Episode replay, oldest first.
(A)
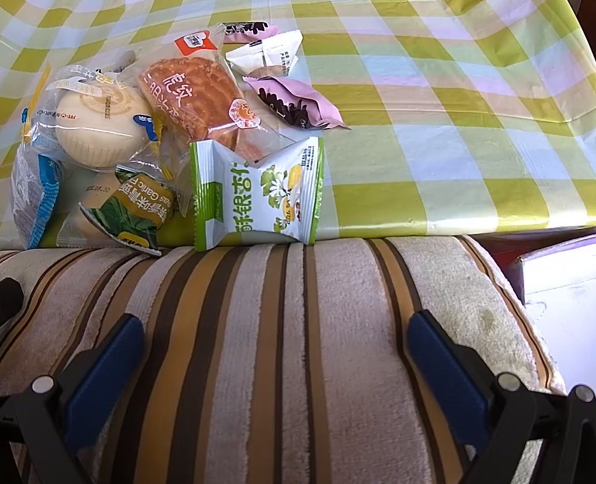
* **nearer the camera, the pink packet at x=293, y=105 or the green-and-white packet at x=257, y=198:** The green-and-white packet.
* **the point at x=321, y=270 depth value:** 138 millimeters.
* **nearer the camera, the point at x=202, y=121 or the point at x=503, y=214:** The point at x=202, y=121.
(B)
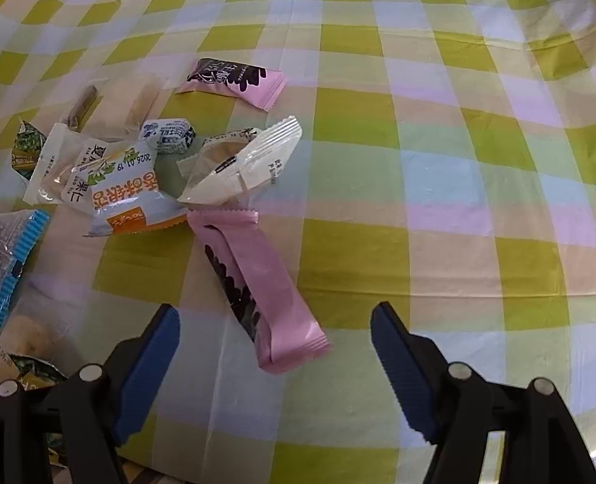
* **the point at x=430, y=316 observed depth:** 146 millimeters.
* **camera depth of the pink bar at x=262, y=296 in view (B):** 126 millimeters.
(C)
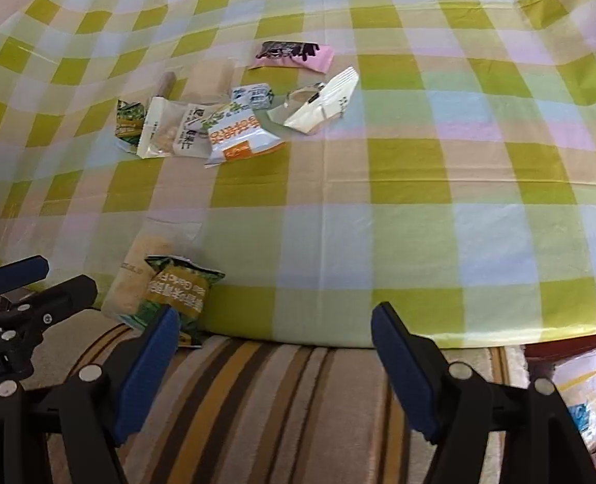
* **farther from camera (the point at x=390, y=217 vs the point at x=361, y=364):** The point at x=390, y=217.
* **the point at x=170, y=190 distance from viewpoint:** 240 millimeters.
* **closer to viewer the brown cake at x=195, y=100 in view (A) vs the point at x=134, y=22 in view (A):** The brown cake at x=195, y=100 in view (A).
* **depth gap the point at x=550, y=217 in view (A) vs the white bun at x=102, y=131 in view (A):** 35 millimeters.
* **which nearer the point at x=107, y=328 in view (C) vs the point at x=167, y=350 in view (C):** The point at x=167, y=350 in view (C).
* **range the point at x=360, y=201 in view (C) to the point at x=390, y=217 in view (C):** 23 millimeters.
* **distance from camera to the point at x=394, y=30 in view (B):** 251 millimeters.
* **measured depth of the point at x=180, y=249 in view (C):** 216 millimeters.
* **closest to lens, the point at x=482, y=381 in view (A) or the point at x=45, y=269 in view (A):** The point at x=482, y=381 in view (A).
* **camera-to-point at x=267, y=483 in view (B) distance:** 113 millimeters.
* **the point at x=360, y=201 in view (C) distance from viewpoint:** 207 millimeters.
